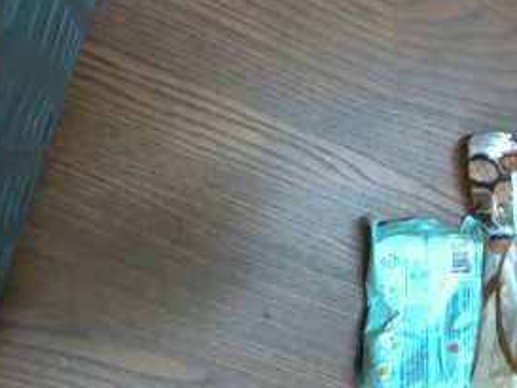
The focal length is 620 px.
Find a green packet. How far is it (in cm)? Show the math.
Location: (427, 254)
Edge pixels: (368, 312), (478, 316)
Apparent size = sqrt((478 - 368)^2 + (316 - 312)^2) = 110 px
Physical size: about 6.9 cm
Depth = focal length * physical size / apparent size = 620 * 6.9 / 110 = 38.9 cm
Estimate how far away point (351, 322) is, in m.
0.40
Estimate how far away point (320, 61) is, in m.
0.39
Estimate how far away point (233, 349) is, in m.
0.39
